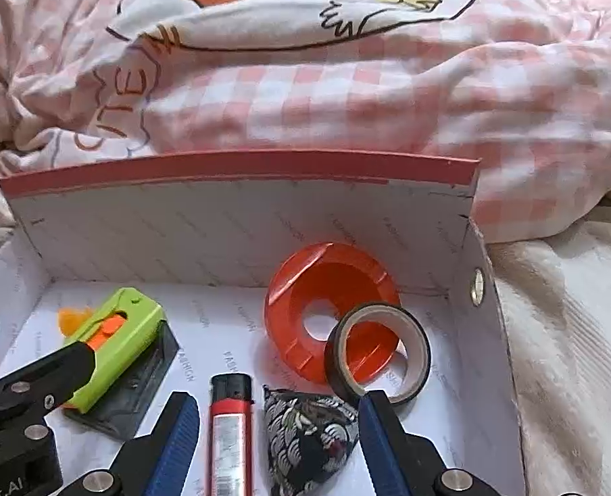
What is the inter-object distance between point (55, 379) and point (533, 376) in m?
0.214

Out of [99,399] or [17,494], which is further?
[99,399]

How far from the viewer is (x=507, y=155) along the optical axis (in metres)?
0.213

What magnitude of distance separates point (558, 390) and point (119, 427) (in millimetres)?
217

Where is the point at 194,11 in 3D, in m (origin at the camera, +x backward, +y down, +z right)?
(-0.259, -0.174, -0.077)

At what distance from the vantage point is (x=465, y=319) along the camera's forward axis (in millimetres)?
194

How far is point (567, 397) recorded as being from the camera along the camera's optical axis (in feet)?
0.542

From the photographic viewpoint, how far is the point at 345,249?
0.675 ft

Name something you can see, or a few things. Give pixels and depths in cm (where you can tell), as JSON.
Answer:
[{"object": "patterned fabric pouch", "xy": [311, 442], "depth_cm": 13.5}, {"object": "red lighter", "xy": [230, 463], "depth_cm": 15.3}, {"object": "orange ring-shaped disc", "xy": [328, 307]}, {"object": "white cardboard box", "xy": [159, 236], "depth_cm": 22.8}, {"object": "black tape roll", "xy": [378, 355], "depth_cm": 19.2}]

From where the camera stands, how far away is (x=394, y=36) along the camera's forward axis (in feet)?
0.774

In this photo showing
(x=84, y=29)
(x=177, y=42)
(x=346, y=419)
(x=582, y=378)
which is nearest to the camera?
(x=346, y=419)

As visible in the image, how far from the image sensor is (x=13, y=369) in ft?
0.666

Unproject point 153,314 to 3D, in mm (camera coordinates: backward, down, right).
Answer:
(-200, 33, -78)

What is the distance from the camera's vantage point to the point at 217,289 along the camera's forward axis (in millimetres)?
244

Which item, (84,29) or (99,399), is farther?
(84,29)

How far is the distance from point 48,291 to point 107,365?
11.6cm

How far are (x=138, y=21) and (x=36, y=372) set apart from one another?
0.875 feet

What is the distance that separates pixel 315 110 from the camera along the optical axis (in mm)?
224
